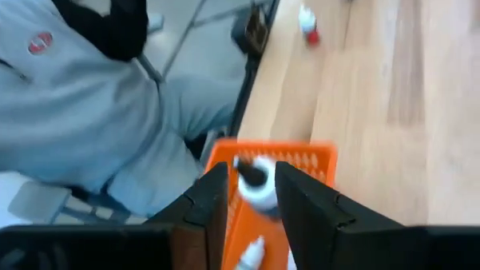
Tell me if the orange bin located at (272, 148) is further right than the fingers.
Yes.

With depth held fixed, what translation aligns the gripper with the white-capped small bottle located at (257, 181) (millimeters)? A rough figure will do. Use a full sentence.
To face the white-capped small bottle located at (257, 181) head-on, the hand should translate 8 millimeters to the right and 27 millimeters down.

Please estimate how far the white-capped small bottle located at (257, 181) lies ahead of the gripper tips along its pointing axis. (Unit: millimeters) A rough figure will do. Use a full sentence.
In the pointing direction, the distance still to close between the jaws and the white-capped small bottle located at (257, 181) is 34 millimeters.

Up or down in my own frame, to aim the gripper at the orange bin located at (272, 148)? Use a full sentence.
In the end effector's frame, the vertical direction toward the orange bin located at (272, 148) is down.

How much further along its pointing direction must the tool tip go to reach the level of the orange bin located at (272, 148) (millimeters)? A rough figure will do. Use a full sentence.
Along the tool axis, the orange bin located at (272, 148) sits beyond the tool tip by 101 millimeters.

